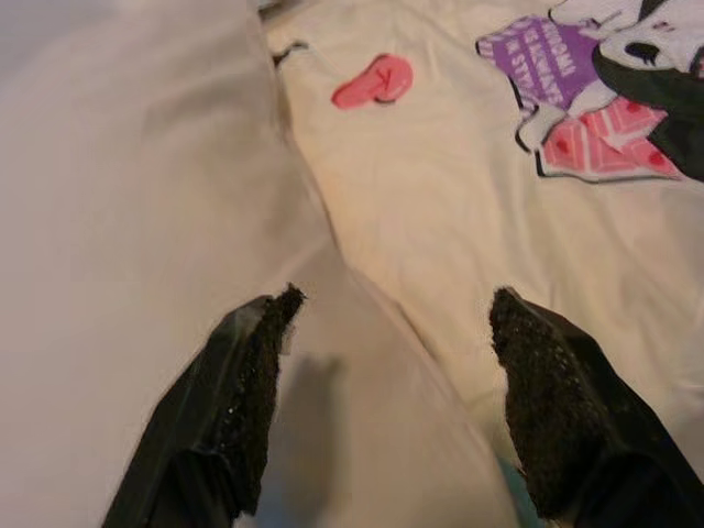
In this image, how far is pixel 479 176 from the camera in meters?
0.269

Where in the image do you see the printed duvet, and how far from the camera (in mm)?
(462,220), 255 mm

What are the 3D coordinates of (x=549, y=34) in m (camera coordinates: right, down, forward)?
(0.146, -0.166, 0.328)

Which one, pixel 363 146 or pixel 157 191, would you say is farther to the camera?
pixel 363 146

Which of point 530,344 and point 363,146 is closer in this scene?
point 530,344

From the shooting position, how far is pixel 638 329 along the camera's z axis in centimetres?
22.4

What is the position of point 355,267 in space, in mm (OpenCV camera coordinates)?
(2, 5, 263)

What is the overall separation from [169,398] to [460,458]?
0.339ft

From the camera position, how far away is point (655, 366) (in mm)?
224

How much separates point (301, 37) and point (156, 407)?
1.620 feet

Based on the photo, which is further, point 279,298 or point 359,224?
point 359,224

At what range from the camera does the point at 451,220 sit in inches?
10.11

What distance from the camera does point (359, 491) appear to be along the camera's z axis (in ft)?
0.410

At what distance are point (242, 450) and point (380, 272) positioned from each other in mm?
182

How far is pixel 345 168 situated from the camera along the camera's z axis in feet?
1.032

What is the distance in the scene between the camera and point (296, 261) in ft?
0.616

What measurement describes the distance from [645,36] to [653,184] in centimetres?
12.5

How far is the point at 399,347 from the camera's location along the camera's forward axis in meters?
0.171
